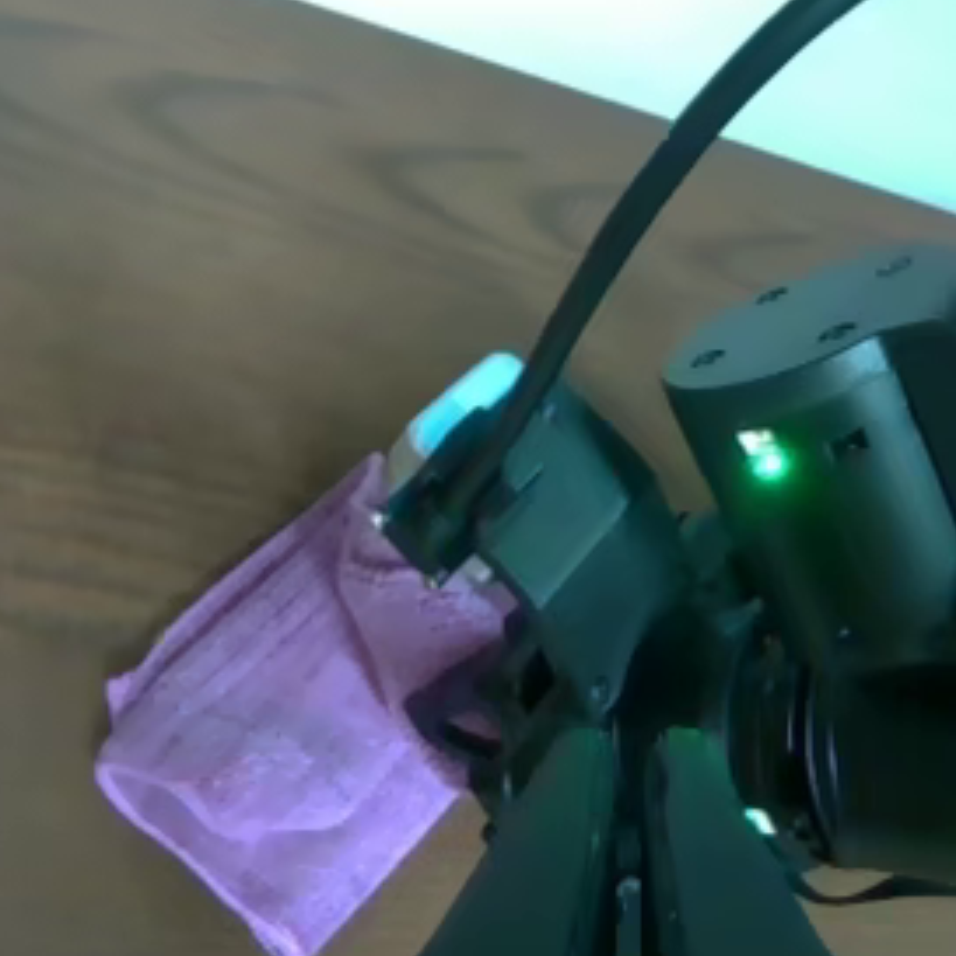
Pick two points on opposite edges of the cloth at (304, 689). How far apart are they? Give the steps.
Physical size: about 11.5 cm
Endpoints: (207, 592), (437, 822)
Size in the image = sqrt((437 - 207)^2 + (822 - 592)^2) = 325 px
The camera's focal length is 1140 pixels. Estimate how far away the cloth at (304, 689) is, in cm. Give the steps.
Depth = focal length * physical size / size in the image = 1140 * 11.5 / 325 = 40.3 cm
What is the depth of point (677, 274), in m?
0.640
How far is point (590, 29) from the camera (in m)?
0.673
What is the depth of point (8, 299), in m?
0.432
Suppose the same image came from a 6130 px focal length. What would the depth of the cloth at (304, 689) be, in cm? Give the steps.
Depth = focal length * physical size / size in the image = 6130 * 11.5 / 325 = 216.9 cm
